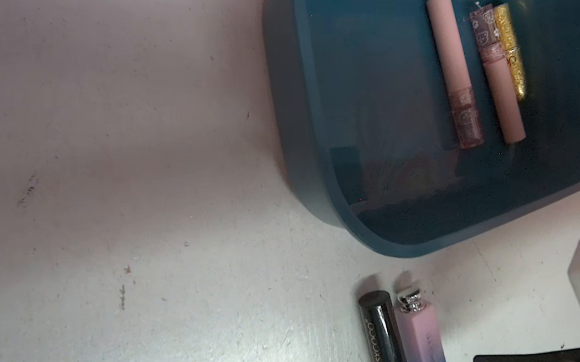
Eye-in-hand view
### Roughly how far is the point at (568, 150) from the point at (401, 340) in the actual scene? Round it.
19 cm

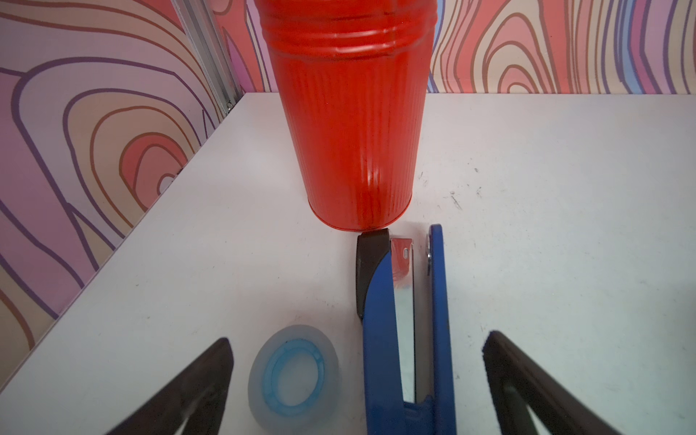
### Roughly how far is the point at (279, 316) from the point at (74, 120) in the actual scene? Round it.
27 cm

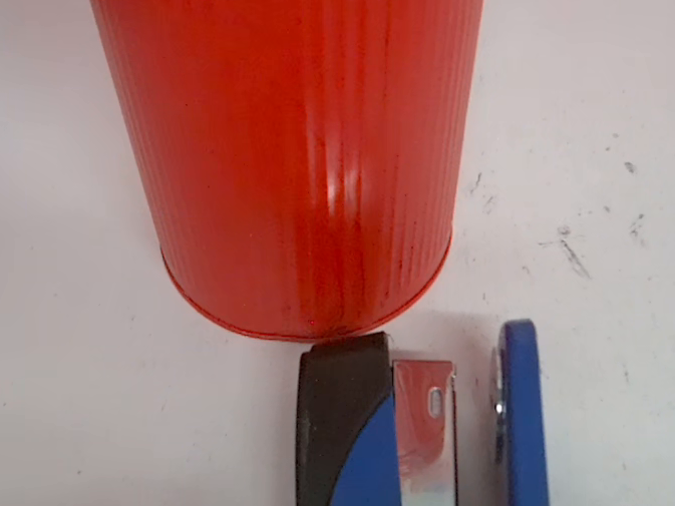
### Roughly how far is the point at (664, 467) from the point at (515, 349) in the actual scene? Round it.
6 cm

